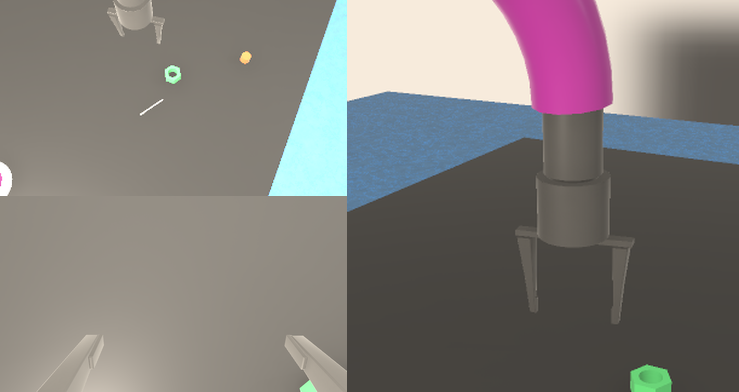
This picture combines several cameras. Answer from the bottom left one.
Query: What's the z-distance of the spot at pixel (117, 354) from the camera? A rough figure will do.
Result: 16 centimeters.
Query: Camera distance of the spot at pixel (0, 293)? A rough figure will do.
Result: 14 centimeters.
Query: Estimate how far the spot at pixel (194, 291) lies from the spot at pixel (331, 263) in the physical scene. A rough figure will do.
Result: 7 centimeters.
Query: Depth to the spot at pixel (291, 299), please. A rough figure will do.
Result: 14 centimeters.
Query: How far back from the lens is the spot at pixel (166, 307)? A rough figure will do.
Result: 15 centimeters.
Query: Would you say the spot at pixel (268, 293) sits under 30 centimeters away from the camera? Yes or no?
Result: Yes.
